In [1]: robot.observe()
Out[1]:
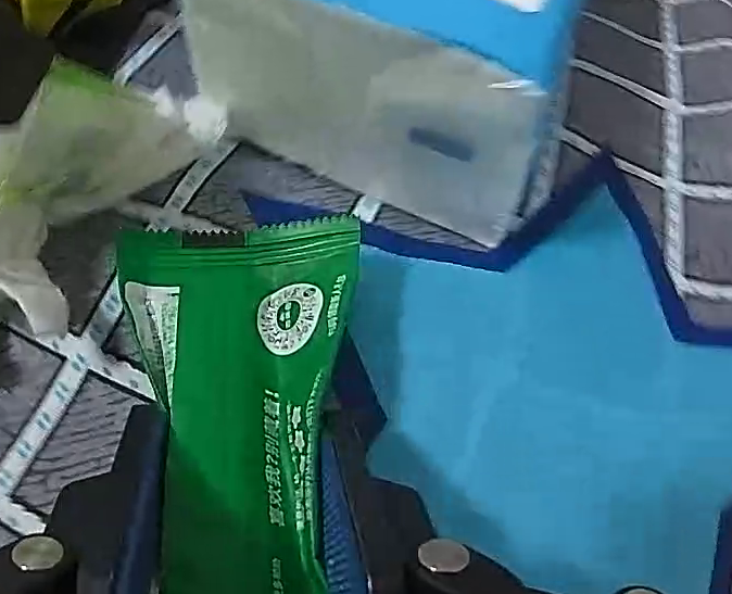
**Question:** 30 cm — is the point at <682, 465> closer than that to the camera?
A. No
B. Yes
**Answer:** B

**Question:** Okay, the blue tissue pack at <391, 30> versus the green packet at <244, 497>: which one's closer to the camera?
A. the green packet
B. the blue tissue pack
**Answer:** A

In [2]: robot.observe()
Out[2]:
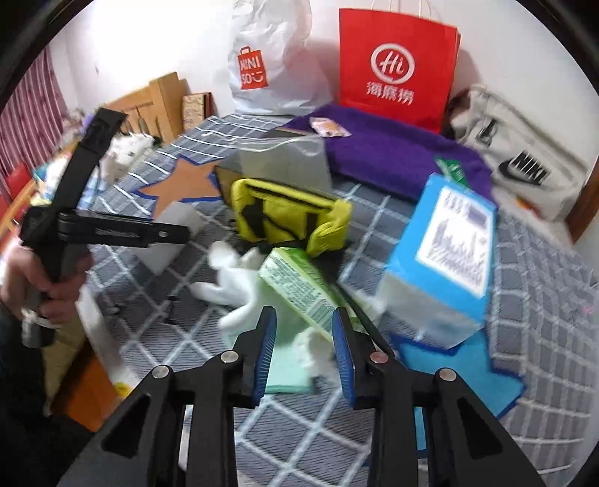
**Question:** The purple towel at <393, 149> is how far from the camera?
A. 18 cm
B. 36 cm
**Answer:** B

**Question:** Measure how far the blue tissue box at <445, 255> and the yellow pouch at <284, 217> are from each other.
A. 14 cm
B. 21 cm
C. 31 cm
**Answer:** A

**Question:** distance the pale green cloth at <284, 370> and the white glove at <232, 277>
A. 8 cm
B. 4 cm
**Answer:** A

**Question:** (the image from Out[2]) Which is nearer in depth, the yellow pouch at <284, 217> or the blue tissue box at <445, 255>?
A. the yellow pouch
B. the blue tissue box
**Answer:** B

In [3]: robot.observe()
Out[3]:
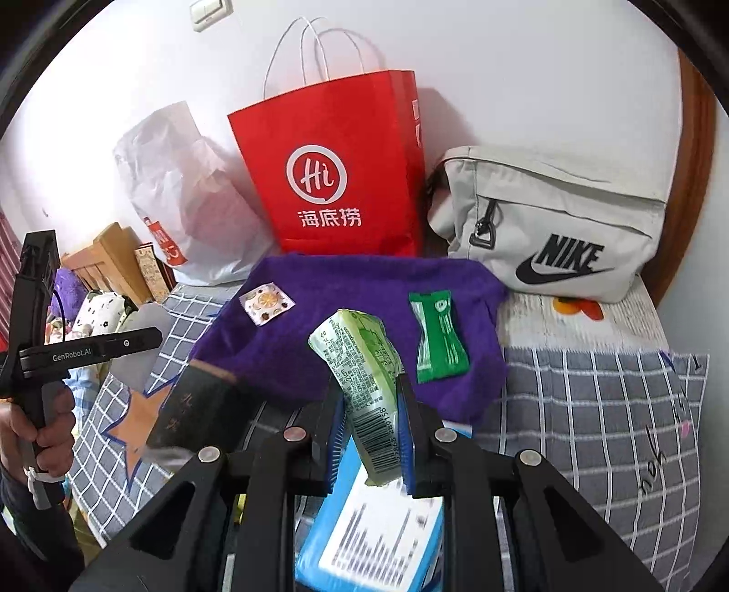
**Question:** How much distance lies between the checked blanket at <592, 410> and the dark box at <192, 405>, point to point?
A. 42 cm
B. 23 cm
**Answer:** A

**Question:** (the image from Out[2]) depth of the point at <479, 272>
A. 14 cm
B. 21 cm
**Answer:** A

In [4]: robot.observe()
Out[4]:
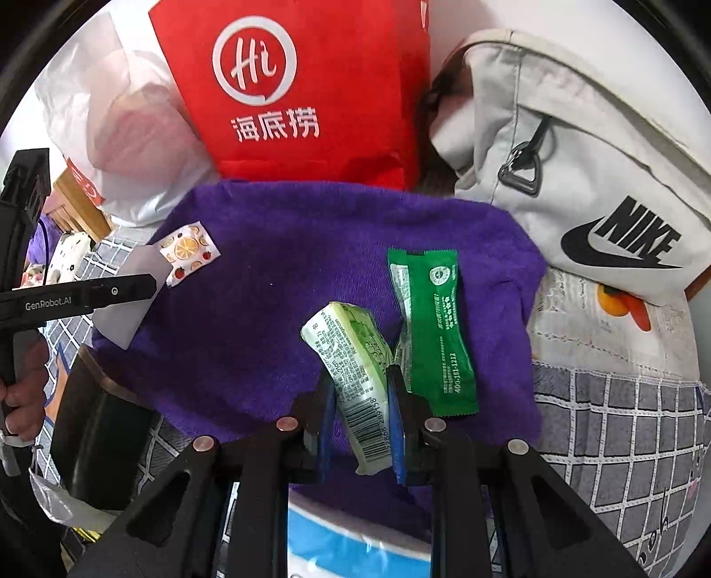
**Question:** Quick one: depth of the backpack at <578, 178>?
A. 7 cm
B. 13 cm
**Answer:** B

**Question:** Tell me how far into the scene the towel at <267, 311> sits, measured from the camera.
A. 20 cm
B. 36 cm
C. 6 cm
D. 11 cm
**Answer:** A

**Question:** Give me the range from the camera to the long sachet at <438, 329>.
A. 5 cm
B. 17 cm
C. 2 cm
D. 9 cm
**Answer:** B

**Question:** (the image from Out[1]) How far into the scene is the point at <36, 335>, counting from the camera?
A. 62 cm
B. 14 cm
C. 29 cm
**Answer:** B

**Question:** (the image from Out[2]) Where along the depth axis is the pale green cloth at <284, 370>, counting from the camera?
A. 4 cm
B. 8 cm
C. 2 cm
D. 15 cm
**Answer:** D

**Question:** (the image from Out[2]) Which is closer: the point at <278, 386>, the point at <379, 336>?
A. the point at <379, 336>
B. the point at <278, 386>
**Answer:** B

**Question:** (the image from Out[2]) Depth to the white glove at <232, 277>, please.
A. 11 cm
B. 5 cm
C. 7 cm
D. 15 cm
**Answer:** D

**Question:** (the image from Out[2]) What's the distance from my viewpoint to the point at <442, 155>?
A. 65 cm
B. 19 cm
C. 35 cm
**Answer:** C

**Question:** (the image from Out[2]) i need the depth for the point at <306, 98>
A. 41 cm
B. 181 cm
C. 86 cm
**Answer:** A

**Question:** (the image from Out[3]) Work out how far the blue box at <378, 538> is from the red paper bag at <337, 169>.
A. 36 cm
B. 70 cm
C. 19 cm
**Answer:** A

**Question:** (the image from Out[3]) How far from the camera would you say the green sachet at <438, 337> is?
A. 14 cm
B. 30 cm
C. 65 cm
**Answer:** B

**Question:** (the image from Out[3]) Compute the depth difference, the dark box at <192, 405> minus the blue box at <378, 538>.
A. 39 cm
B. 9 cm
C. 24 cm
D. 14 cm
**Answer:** B

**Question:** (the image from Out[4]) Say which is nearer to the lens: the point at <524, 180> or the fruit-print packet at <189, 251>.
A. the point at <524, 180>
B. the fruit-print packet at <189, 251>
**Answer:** A

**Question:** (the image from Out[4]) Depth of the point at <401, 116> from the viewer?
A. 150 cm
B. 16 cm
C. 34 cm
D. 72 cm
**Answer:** B

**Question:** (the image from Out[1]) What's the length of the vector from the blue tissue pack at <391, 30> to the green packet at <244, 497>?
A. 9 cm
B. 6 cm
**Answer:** A

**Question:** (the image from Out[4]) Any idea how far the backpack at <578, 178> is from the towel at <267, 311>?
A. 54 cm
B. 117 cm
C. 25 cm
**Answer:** C

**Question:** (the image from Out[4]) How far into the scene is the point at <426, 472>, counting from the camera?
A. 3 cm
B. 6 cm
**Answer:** B

